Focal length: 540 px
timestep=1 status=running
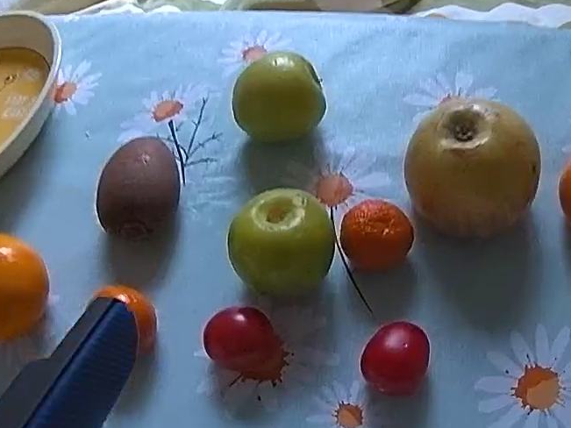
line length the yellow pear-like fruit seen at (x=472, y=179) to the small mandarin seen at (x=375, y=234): 5.3 cm.
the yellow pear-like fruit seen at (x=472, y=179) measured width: 7.0 cm.
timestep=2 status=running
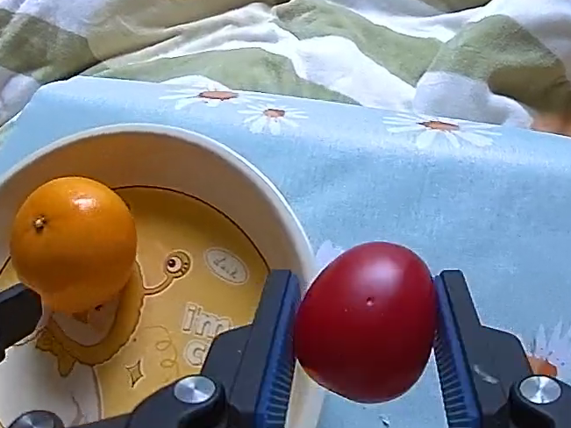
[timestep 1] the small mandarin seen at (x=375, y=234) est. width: 3.6 cm.
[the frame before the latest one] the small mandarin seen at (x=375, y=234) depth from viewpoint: 25.7 cm.
